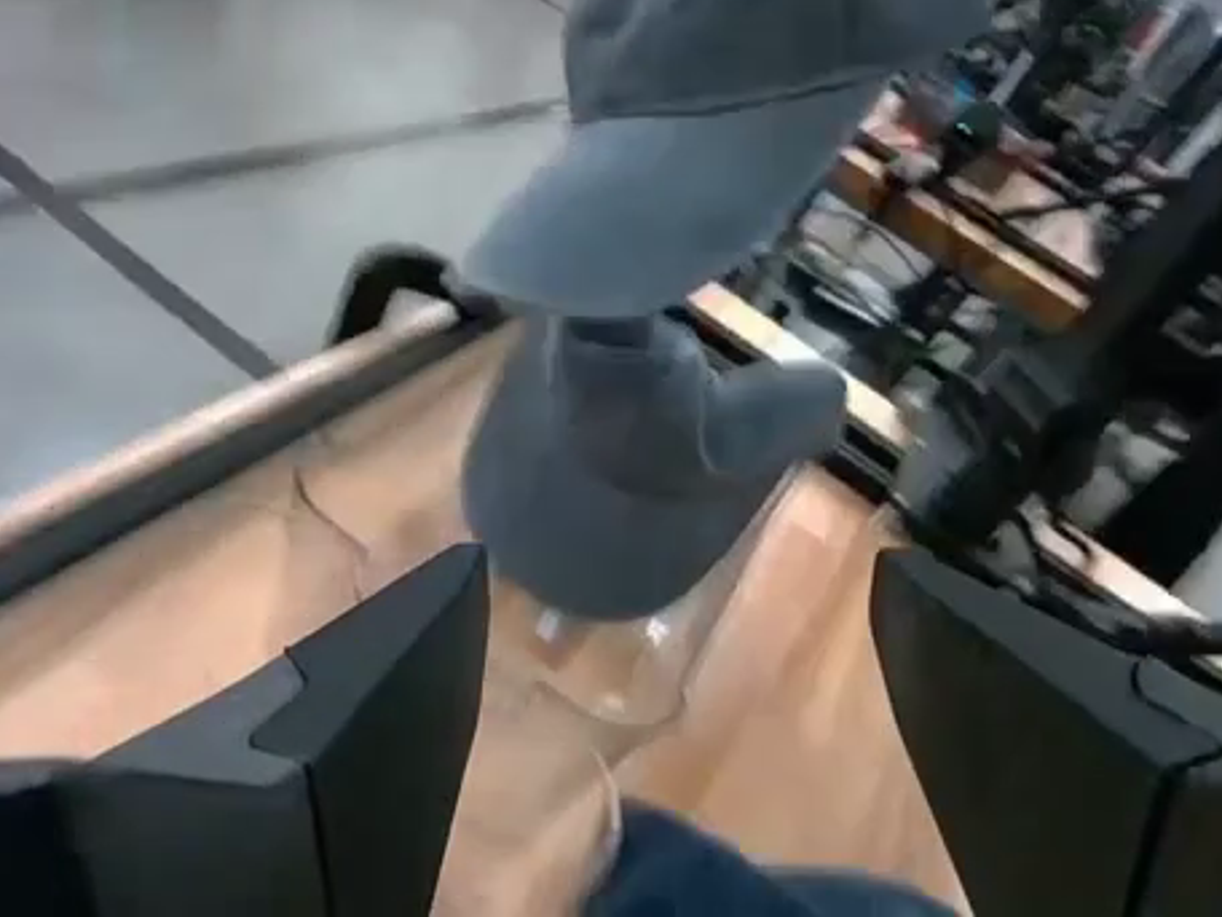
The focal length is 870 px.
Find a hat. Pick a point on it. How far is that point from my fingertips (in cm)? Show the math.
Where the fingertips would meet: pixel (697, 593), depth ≈ 11.0 cm
Hat: pixel (639, 446), depth ≈ 39.4 cm
Forward = object depth - fingertip depth = 39.4 - 11.0 = 28.4 cm
Right of the fingertips ≈ 0.0 cm
Down from the fingertips ≈ -1.7 cm
Total distance = sqrt(forward^2 + right^2 + down^2) = sqrt(28.4^2 + 0.0^2 + (-1.7)^2) = 28.5 cm
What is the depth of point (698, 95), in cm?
28.8
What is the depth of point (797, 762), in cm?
46.3
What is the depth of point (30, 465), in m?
1.368
